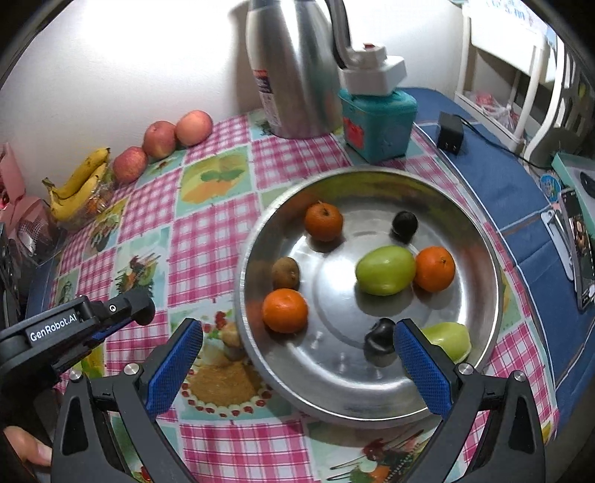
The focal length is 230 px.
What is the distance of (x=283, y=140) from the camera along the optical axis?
32.4 centimetres

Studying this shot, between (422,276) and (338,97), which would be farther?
(338,97)

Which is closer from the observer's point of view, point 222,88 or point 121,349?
point 121,349

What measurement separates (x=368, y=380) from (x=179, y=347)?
147 millimetres

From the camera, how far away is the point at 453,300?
0.568 feet

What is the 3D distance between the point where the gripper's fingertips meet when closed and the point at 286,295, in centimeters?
4.9

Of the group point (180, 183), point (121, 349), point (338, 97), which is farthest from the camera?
point (180, 183)

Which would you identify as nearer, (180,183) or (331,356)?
(331,356)

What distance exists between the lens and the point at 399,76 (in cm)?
19.3

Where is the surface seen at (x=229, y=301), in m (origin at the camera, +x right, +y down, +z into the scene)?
(-0.066, 0.045, 0.214)

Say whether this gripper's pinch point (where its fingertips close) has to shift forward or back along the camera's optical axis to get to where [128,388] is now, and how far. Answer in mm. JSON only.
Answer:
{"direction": "back", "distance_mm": 77}

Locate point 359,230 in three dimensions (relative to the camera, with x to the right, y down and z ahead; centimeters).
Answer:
(6.5, -2.5, 22.6)

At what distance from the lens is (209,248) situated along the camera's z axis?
247 mm

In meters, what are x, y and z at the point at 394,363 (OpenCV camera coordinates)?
(0.082, 0.090, 0.162)

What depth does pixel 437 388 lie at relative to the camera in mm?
61

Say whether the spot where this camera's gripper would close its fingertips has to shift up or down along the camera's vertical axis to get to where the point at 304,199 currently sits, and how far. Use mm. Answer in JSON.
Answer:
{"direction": "up", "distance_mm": 93}

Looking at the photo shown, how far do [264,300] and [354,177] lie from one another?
153 millimetres

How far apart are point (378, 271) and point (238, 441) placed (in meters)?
0.191

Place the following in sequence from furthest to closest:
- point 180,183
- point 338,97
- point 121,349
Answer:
point 180,183
point 338,97
point 121,349

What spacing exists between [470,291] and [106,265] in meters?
0.480

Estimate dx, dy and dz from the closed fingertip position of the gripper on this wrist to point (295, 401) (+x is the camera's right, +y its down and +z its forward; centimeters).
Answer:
(-0.2, 6.4, 0.5)

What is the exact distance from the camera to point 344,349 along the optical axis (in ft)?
0.579

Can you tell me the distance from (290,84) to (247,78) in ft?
0.590

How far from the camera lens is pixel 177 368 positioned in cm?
7.9

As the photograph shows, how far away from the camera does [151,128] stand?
0.335m

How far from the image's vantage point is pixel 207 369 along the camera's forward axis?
18.5 cm

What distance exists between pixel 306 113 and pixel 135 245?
0.316 meters
